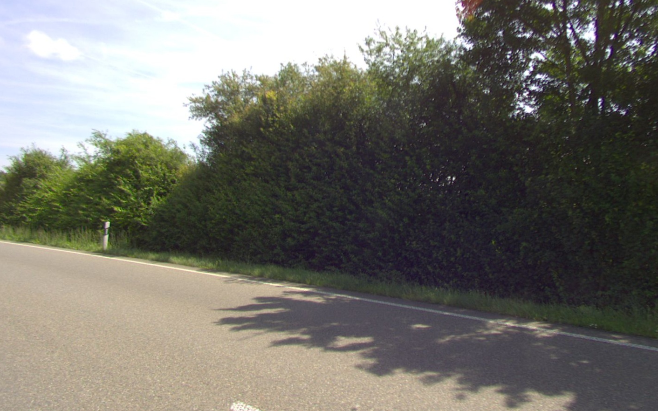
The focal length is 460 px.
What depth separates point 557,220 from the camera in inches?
312

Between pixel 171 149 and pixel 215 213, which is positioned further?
pixel 171 149

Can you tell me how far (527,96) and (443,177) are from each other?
2385 millimetres

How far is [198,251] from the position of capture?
1491cm

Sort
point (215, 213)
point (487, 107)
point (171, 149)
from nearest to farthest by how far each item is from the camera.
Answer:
point (487, 107), point (215, 213), point (171, 149)

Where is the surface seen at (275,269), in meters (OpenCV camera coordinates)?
(-1.19, 1.40, 10.68)

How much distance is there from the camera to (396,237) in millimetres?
10216

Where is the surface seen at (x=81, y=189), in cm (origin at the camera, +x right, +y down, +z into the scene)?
(-1175, -75, 2292)

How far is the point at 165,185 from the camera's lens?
18.8 meters

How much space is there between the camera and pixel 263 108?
1418 cm

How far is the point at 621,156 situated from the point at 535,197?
5.59 feet

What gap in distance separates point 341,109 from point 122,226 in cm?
1118

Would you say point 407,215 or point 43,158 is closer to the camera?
point 407,215

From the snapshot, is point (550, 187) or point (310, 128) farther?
point (310, 128)

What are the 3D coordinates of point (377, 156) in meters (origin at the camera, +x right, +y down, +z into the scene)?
(1.17, -1.15, 11.12)

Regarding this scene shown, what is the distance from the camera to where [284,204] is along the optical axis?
12.5 meters

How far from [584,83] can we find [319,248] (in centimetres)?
689

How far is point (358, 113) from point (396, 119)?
3.47ft

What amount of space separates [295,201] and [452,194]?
15.1 feet

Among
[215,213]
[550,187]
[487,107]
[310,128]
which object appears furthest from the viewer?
[215,213]

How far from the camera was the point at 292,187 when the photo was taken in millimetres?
12998

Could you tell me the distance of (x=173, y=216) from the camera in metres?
16.9

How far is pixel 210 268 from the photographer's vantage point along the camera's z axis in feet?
37.5
